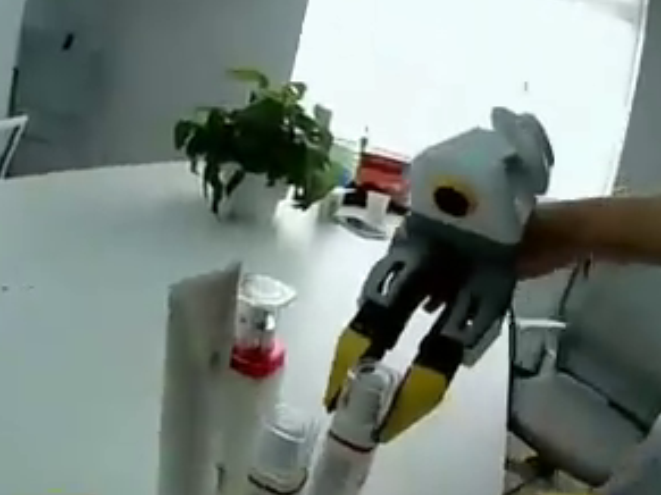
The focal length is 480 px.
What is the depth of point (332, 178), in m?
1.142
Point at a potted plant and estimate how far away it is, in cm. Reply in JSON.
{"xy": [260, 150], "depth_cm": 96.8}
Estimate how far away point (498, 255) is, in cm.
27.8
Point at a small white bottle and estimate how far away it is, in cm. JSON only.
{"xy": [269, 493], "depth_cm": 24.2}
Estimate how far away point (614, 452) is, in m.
1.088
